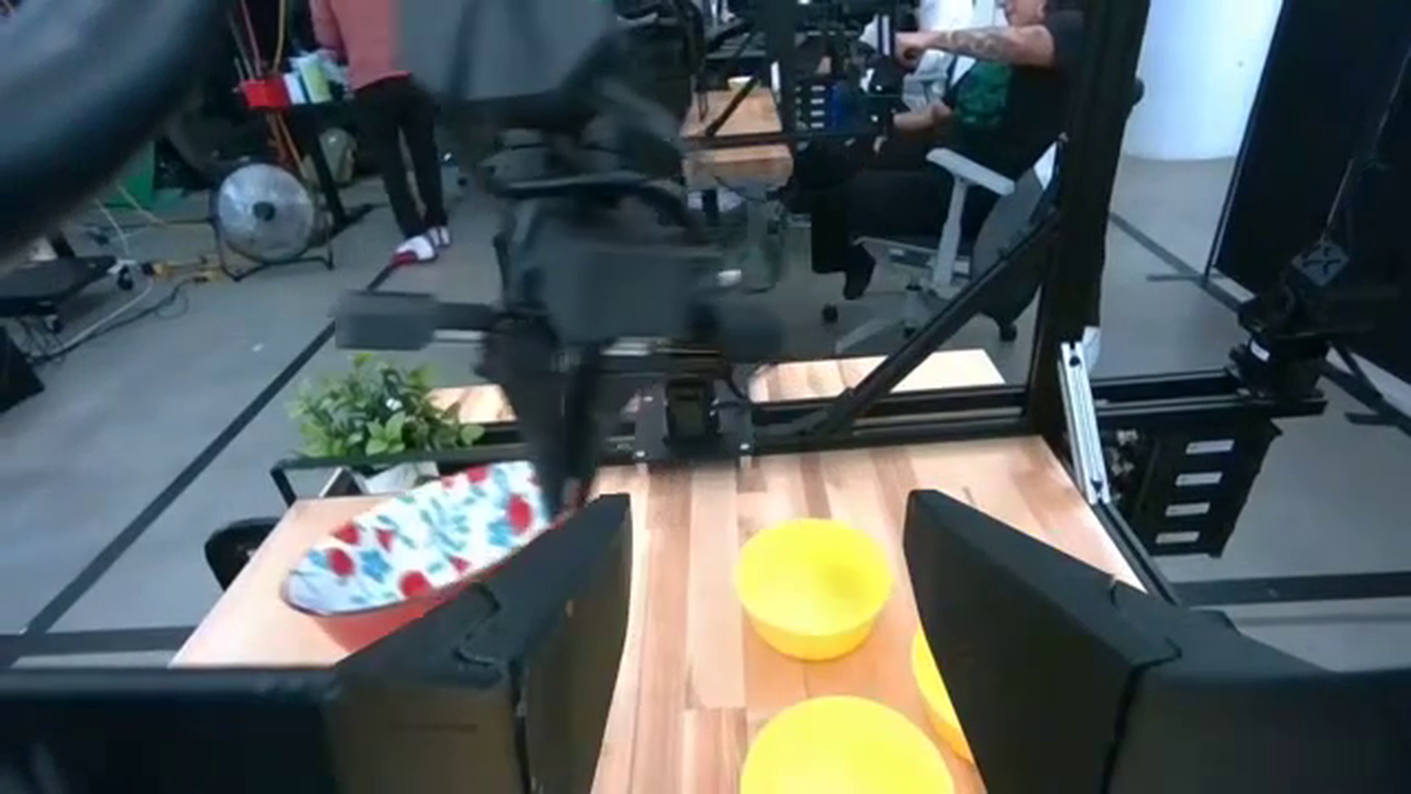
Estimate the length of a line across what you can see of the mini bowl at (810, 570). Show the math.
Physical size ≈ 11.5 cm
Edges: (776, 650), (839, 524)
Size in pixels = √((839 - 776)² + (650 - 524)²) = 141 px
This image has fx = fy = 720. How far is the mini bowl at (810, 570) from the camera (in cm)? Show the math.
Depth = focal length × physical size / size in pixels = 720 × 11.5 / 141 = 58.7 cm
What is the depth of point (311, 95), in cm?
380.3
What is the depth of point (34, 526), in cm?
213.2
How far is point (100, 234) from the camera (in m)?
3.989
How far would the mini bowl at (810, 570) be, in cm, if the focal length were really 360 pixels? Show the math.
Depth = focal length × physical size / size in pixels = 360 × 11.5 / 141 = 29.4 cm
